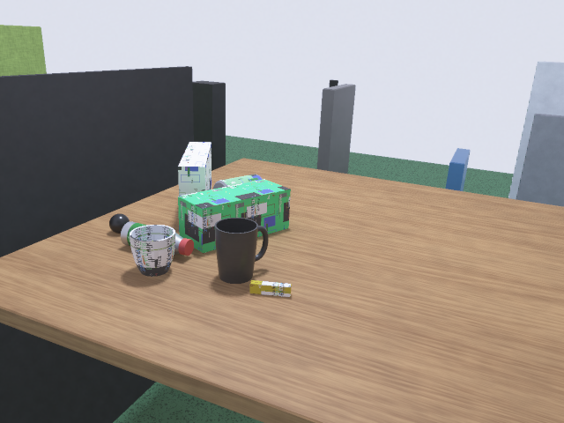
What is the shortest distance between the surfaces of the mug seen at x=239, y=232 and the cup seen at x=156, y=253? 7.0 centimeters
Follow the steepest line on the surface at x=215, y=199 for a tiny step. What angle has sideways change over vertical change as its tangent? 90 deg
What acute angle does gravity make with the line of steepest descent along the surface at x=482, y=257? 90 deg
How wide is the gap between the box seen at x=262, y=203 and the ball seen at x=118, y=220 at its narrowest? 10.5 centimeters
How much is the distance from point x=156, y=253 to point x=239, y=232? 14.2 centimeters
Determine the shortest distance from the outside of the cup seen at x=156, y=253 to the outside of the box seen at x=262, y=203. 6.6 centimeters
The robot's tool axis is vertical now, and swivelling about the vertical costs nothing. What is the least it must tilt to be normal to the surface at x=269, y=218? 90 deg
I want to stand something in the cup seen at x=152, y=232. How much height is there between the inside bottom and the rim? 6.7 centimeters
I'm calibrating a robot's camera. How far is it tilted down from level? 20 deg
